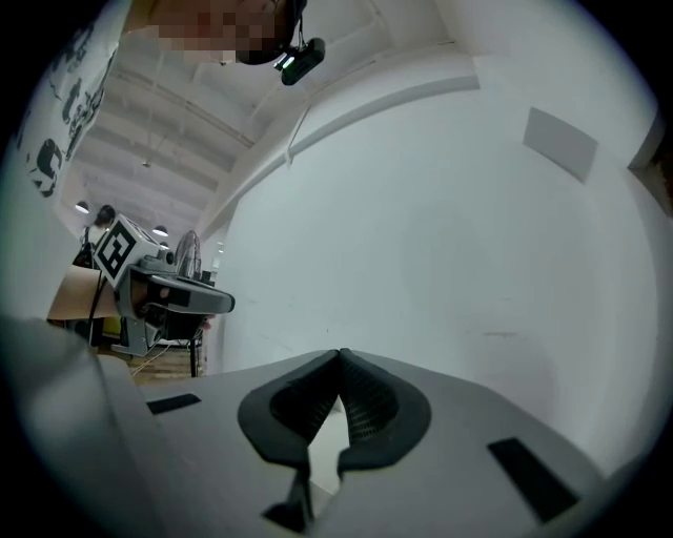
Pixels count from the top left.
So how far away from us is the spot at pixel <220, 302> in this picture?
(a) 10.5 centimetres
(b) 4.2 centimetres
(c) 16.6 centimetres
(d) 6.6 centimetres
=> c
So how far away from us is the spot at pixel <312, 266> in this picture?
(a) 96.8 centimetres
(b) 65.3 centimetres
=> b
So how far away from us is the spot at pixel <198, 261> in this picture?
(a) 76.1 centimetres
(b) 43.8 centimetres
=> a
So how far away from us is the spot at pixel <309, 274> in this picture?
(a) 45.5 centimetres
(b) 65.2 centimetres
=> b
